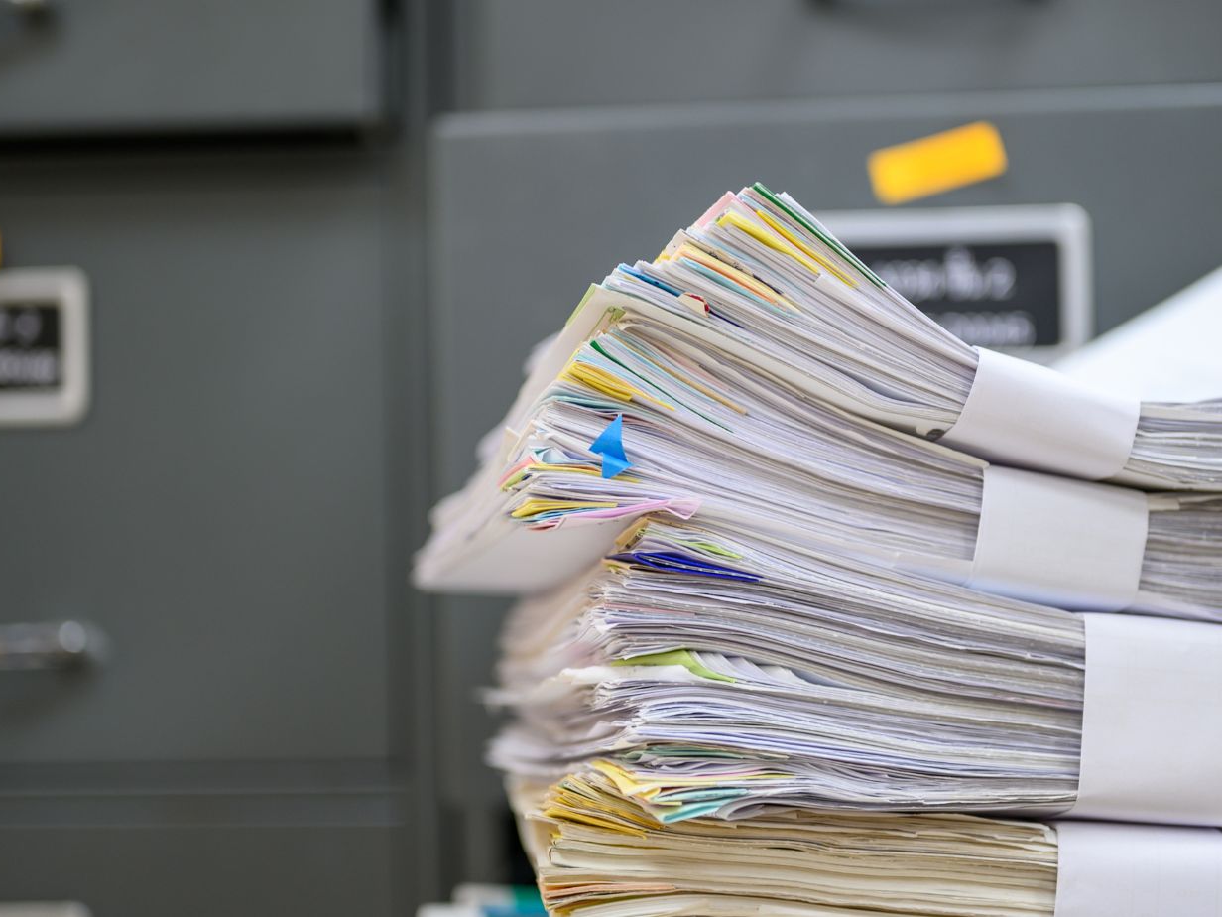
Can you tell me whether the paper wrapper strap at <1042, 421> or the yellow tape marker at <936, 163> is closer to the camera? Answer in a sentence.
Looking at the paper wrapper strap at <1042, 421> and the yellow tape marker at <936, 163>, what sits nearer the lens is the paper wrapper strap.
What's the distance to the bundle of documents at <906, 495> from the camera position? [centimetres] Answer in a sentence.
The bundle of documents at <906, 495> lies at roughly 46.7 cm from the camera.
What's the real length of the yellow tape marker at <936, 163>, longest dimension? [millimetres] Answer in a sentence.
Judging from the image, the yellow tape marker at <936, 163> is about 58 mm long.
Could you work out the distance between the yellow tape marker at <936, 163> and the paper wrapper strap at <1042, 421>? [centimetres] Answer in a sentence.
The paper wrapper strap at <1042, 421> lies at a distance from the yellow tape marker at <936, 163> of about 25.8 cm.
